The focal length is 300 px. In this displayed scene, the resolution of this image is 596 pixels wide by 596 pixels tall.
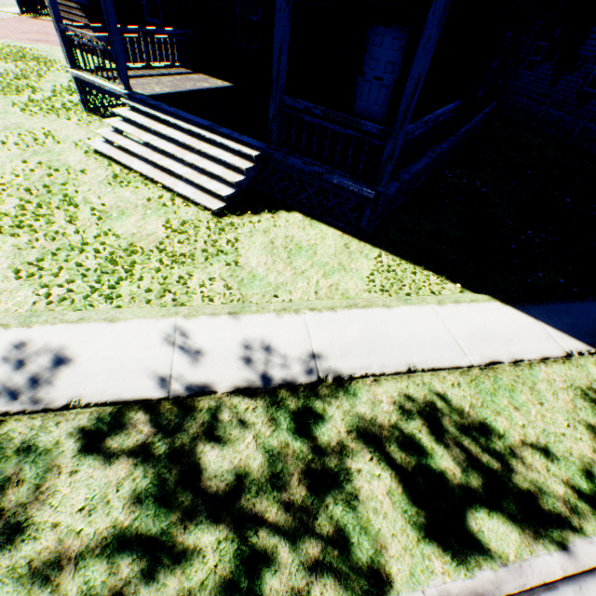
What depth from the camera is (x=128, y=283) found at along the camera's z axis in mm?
4562

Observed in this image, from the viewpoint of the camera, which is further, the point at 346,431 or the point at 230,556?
the point at 346,431

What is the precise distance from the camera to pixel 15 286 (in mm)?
4238

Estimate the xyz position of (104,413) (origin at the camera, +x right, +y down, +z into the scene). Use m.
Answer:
(-2.01, 1.21, 3.10)

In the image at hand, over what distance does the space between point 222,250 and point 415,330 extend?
353 centimetres

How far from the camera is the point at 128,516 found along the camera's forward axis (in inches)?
100

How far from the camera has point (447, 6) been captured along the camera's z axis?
3.82m

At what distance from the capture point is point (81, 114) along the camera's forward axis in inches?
365

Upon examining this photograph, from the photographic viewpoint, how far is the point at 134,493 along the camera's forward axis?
266 cm

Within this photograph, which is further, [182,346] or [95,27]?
[95,27]

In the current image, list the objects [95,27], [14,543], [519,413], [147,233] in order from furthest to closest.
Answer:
[95,27]
[147,233]
[519,413]
[14,543]

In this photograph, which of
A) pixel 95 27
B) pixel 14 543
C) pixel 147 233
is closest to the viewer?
pixel 14 543

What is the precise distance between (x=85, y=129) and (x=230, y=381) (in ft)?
30.4

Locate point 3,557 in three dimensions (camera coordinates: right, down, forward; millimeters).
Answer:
(-2252, 1982, 2277)

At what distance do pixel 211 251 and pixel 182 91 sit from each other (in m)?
6.77

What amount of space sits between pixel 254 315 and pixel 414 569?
318 cm

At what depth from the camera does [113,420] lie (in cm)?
306

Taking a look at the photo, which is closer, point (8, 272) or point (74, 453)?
point (74, 453)

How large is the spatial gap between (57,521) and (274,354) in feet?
8.11

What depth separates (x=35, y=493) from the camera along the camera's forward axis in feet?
8.44

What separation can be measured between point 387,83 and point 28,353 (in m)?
10.5

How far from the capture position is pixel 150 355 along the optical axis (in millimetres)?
3650

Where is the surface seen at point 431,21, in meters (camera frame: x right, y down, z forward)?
(1.76, -3.64, 3.93)
